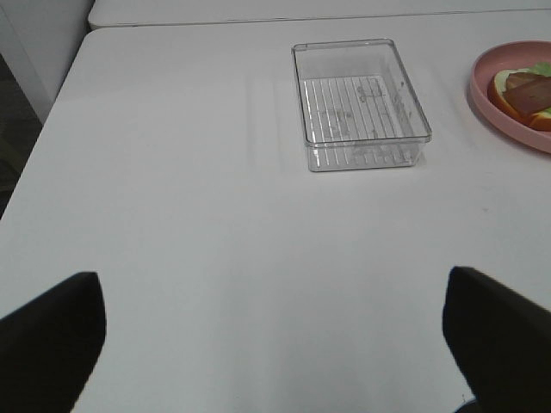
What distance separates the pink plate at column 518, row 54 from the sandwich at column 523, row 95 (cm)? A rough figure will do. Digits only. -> 11
